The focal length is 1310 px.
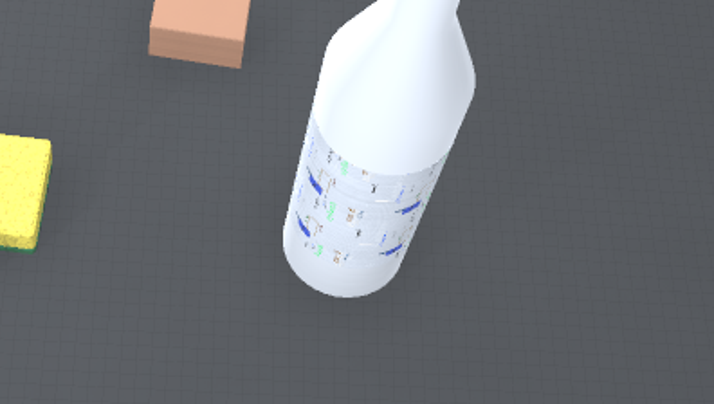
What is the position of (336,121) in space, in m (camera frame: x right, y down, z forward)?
(-0.010, -0.040, 0.650)

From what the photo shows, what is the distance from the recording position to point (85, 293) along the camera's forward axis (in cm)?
77.1

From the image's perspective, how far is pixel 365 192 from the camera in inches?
26.94

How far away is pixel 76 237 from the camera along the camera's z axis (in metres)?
0.788

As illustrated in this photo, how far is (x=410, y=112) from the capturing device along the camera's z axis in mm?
628

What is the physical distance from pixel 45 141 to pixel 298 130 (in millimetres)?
163

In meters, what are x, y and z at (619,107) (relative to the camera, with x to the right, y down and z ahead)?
(0.175, -0.063, 0.897)

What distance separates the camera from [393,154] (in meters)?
0.650

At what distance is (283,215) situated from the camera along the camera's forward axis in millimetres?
818

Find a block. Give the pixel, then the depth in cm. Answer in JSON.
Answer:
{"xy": [201, 18], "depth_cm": 84.0}

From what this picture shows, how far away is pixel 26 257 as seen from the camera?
776 mm

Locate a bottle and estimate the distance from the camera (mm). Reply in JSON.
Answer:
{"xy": [386, 110], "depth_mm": 627}

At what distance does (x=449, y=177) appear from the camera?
0.850m
